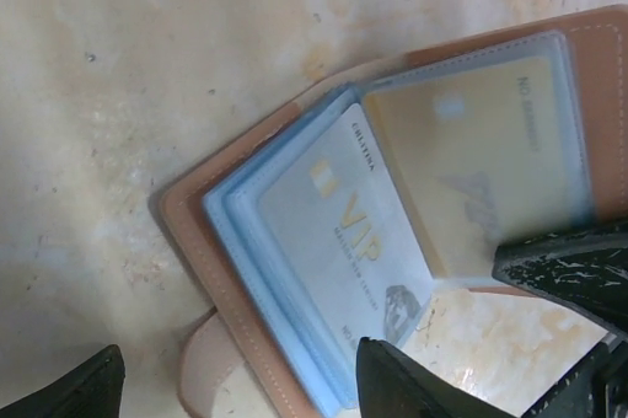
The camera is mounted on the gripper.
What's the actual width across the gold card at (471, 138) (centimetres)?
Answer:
5.8 cm
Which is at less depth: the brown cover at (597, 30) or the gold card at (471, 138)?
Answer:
The brown cover
